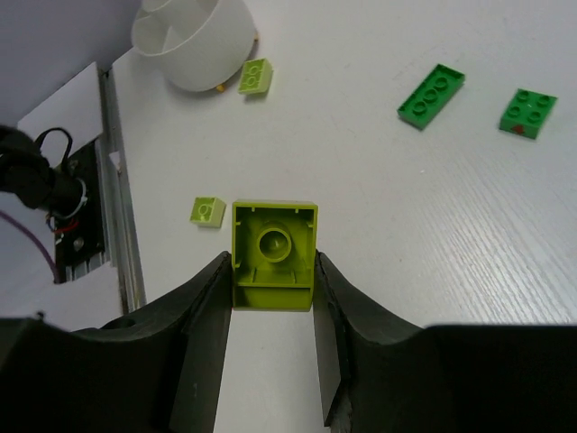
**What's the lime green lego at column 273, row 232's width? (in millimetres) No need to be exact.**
31 mm

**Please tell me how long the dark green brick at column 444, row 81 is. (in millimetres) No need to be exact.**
68 mm

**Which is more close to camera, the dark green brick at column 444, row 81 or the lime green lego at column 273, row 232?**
the lime green lego

